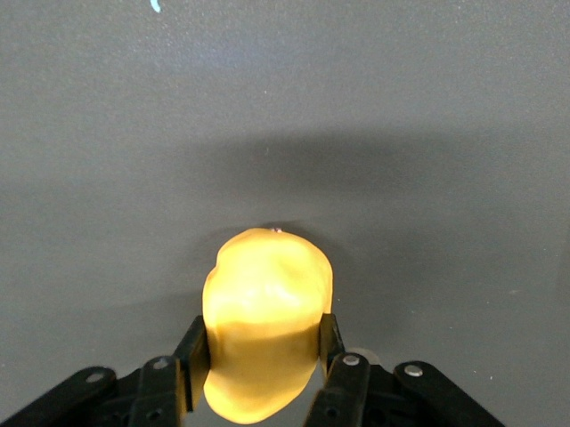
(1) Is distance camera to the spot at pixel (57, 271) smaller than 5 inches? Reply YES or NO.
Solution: NO
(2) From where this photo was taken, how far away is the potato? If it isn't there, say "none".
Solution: 5.2 inches
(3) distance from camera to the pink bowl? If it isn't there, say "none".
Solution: none
